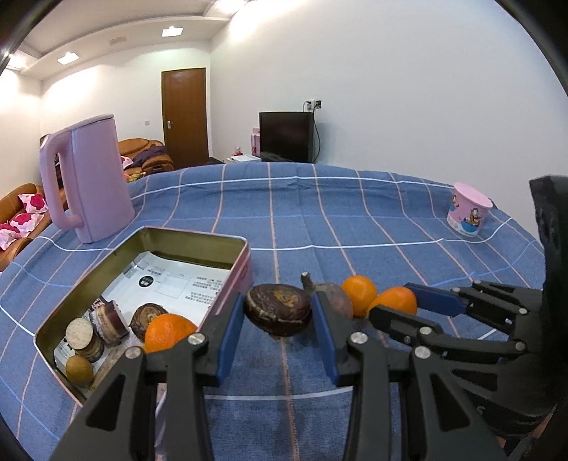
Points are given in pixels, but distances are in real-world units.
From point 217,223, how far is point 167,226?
8.7 centimetres

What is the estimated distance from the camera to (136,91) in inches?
101.67

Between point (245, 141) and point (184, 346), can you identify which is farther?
point (245, 141)

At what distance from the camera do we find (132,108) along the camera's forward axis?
2711 millimetres

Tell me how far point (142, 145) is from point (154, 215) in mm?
3633

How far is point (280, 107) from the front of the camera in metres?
1.862

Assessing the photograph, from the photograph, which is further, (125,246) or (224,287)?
(125,246)

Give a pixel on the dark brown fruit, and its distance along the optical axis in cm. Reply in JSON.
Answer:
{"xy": [278, 309], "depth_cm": 11.0}

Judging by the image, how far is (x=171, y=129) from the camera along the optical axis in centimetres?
338.8

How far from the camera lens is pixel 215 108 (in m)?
3.388

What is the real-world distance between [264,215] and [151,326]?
0.866ft

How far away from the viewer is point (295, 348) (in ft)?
0.528

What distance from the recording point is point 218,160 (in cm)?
389.4

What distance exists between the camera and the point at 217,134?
3587mm

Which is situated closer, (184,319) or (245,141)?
(184,319)

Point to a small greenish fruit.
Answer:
(80, 369)

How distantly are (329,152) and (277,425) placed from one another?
5.604 ft

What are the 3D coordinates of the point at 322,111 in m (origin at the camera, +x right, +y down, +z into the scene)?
(0.350, -1.020, 1.448)

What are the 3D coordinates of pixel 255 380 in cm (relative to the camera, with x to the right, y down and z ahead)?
(-1.7, 10.2, 13.6)
